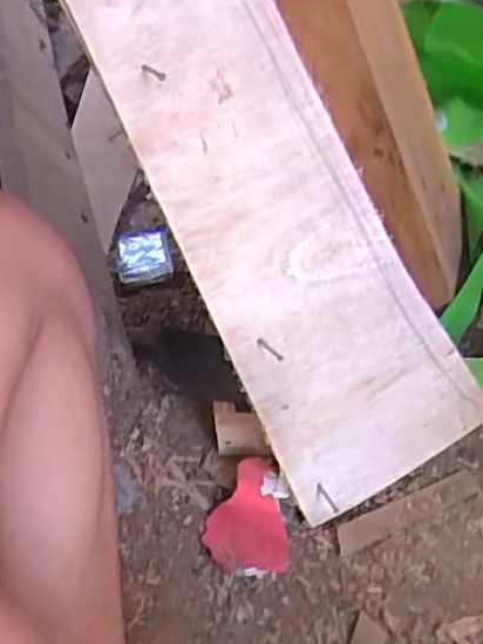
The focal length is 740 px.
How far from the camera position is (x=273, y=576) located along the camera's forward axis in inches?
23.63

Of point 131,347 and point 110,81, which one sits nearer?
point 110,81

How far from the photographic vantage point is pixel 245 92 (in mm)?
444

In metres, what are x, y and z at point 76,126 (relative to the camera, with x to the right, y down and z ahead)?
(-0.264, -0.314, 1.171)

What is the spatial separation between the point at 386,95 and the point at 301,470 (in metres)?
0.307

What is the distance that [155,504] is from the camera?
654 millimetres

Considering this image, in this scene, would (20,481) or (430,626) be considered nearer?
(20,481)

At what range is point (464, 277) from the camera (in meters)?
0.785

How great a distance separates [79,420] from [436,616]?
1.073ft

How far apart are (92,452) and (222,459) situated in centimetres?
26.5

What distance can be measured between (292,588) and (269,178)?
12.80 inches

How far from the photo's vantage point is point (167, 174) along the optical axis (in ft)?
1.465

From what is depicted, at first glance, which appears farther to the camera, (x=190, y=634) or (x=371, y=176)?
(x=371, y=176)

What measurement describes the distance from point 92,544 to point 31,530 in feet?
0.135

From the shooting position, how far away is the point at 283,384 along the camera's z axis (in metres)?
0.557

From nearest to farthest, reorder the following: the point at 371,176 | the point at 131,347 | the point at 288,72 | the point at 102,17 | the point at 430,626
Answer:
the point at 102,17
the point at 288,72
the point at 430,626
the point at 371,176
the point at 131,347

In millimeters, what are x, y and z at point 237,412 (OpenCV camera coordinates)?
(-4, 82, 682)

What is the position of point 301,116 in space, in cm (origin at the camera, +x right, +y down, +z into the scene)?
(3.8, -13.0, 46.8)

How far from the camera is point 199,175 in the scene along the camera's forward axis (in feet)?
1.495

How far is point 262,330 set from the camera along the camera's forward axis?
1.717 ft

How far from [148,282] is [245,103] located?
462 mm

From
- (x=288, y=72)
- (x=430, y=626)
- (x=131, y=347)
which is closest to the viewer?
(x=288, y=72)

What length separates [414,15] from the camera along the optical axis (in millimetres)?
1005
